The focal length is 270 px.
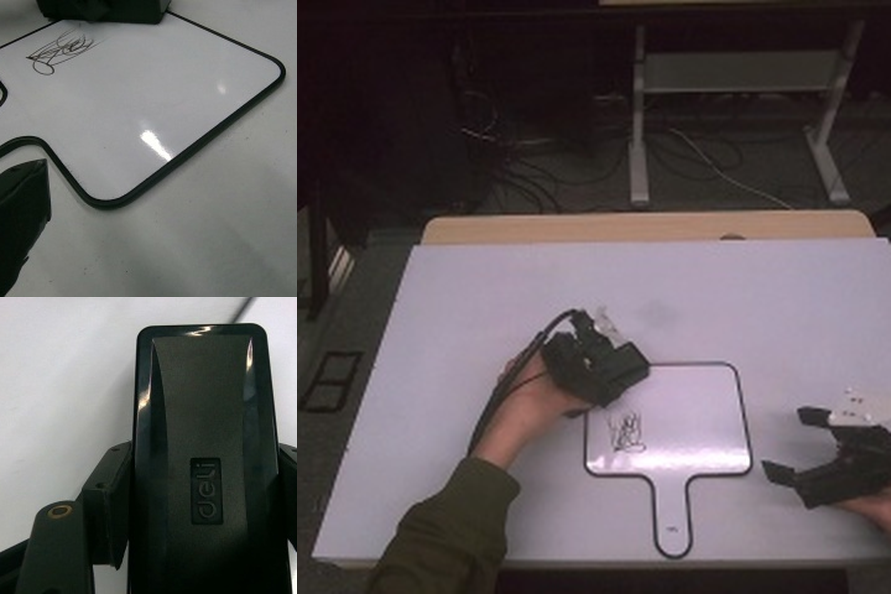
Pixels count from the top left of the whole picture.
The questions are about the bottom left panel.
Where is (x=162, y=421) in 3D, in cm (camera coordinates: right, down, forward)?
(0.5, -0.7, 8.2)

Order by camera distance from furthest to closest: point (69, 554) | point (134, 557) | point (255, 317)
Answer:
point (255, 317)
point (134, 557)
point (69, 554)

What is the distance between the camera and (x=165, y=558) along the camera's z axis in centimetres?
7.1

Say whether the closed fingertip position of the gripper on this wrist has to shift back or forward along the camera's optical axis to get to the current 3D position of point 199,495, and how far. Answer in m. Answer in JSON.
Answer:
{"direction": "back", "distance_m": 0.037}

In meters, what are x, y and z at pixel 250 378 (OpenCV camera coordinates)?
(0.033, -0.022, 0.083)

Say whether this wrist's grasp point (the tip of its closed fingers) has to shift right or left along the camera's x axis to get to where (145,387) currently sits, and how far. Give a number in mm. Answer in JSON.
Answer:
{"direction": "left", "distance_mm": 24}

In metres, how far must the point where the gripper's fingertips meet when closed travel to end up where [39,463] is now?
0.077

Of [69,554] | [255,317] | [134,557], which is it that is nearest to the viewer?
[69,554]

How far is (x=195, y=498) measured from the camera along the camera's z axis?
75 mm

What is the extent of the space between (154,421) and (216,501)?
0.030 meters

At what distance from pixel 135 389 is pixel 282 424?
0.070m

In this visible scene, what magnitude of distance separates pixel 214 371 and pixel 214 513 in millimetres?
45

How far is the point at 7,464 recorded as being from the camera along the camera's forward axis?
0.448 ft

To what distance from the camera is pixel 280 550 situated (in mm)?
69

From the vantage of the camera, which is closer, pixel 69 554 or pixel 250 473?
pixel 69 554

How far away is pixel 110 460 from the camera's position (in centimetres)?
8.2

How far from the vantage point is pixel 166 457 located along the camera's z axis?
7.9 cm

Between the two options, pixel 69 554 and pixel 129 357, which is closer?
pixel 69 554

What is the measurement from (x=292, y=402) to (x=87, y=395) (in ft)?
0.323

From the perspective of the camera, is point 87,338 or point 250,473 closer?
point 250,473

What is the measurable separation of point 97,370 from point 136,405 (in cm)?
6.4

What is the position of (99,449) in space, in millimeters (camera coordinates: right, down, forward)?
(-22, 2, 130)

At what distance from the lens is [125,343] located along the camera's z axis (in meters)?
0.142

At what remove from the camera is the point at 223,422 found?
80mm

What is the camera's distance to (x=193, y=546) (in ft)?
0.232

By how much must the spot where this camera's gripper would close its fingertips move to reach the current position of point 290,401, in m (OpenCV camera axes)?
(0.042, -0.028, 0.005)

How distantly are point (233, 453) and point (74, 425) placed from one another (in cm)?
8.5
